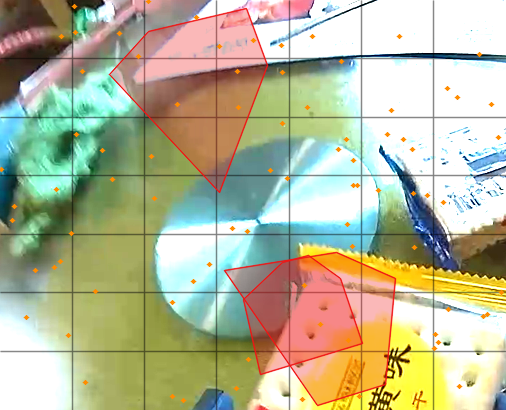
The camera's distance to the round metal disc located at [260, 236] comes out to 212 mm.
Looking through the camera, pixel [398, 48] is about 269 mm away.
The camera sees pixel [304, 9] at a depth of 357 mm.
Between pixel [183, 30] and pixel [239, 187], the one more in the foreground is pixel [239, 187].
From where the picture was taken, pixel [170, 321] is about 206 mm away.
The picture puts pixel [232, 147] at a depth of 268 mm.
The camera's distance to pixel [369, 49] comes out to 279 mm.
